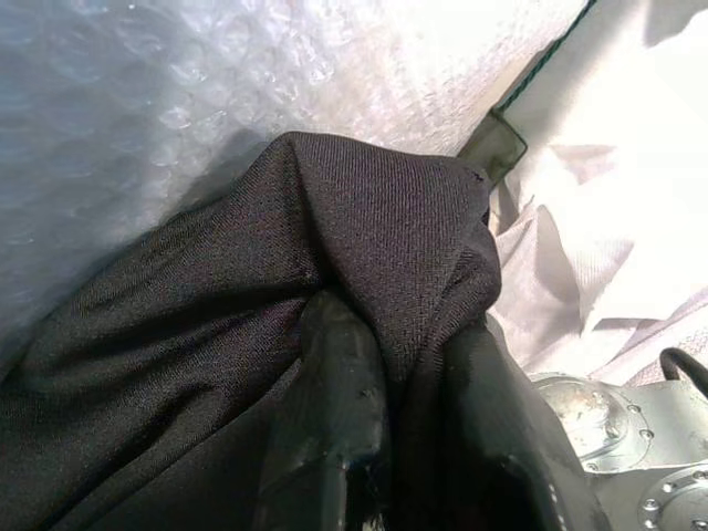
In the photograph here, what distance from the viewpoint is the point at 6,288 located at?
87 millimetres

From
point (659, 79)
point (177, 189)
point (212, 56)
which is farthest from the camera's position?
point (659, 79)

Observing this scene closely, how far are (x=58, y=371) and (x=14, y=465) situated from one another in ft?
0.080

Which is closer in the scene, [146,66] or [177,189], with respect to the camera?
[146,66]

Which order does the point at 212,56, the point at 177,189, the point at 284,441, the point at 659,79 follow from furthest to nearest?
the point at 659,79, the point at 177,189, the point at 212,56, the point at 284,441

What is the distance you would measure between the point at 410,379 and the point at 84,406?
7.8 centimetres

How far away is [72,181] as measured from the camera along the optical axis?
0.077 meters

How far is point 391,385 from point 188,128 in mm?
62

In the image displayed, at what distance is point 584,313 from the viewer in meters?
0.357

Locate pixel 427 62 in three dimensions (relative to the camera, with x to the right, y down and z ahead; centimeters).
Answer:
(2.1, -6.2, 14.0)

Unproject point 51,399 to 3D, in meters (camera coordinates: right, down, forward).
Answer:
(-0.069, 0.031, 0.100)

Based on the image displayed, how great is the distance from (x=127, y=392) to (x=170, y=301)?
0.083ft

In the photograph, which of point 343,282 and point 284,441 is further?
point 343,282

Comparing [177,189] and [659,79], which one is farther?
[659,79]

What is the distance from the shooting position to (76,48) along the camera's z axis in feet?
0.205

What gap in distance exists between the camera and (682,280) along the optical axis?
0.342 meters

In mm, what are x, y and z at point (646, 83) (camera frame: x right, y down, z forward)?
(240, -148, 374)

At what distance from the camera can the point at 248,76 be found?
0.290 ft

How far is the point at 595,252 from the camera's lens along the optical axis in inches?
14.20

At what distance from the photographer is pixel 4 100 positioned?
0.061 metres

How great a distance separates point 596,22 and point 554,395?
1.125 feet

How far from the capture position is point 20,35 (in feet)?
0.187

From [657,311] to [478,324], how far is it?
0.340m
